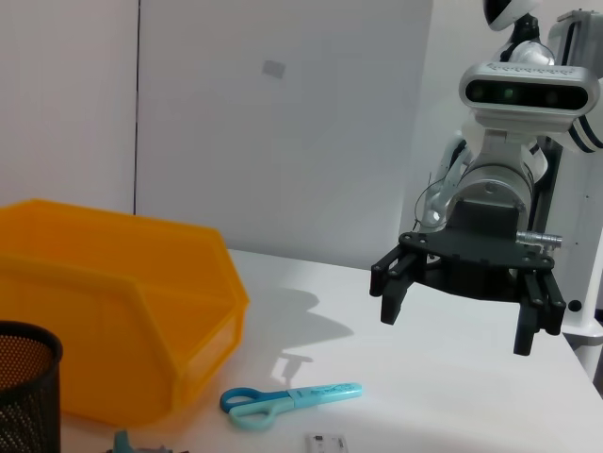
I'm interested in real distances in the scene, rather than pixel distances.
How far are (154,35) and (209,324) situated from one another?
19.68 inches

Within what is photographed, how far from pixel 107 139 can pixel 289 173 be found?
0.254m

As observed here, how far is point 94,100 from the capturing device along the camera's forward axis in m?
0.733

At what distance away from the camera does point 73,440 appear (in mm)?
398

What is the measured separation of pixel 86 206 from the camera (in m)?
0.749

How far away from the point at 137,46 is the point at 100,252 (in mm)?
421

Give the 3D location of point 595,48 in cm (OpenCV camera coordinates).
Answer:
(93.2, -56.0, 179.6)

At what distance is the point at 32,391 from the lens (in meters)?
0.278

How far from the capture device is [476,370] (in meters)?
0.559

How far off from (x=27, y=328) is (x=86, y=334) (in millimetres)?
66

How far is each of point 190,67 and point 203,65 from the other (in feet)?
0.065

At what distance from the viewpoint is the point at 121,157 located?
32.48 inches

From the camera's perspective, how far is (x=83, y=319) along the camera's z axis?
38.8cm

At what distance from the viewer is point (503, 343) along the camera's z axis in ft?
2.060

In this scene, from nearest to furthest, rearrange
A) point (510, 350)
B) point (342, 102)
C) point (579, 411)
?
1. point (579, 411)
2. point (510, 350)
3. point (342, 102)

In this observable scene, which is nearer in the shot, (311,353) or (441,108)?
(311,353)

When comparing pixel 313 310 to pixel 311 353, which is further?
pixel 313 310

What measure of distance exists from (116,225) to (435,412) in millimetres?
316

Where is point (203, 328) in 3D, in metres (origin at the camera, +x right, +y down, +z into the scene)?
(-0.078, 0.086, 0.495)

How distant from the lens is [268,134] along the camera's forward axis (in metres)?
0.828

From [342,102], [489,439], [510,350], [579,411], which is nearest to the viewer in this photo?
[489,439]

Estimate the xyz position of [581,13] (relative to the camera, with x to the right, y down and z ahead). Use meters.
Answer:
(0.897, -0.675, 1.812)

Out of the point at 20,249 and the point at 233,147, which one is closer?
the point at 20,249
